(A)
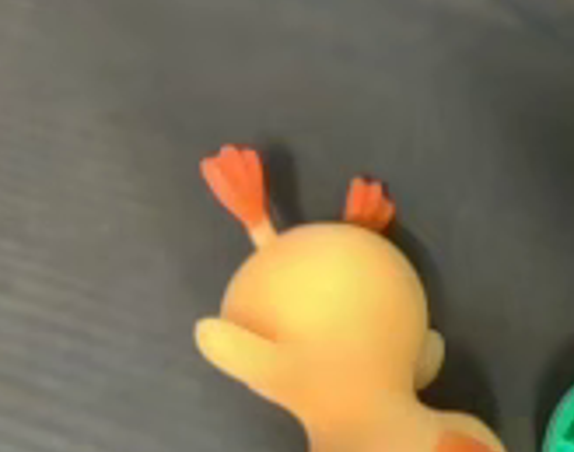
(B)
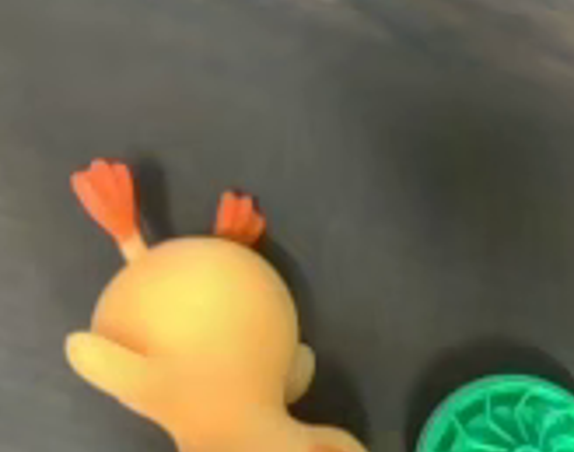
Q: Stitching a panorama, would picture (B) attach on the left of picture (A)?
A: no
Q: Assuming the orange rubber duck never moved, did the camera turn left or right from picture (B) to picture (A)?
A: left
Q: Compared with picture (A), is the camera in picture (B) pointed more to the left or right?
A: right
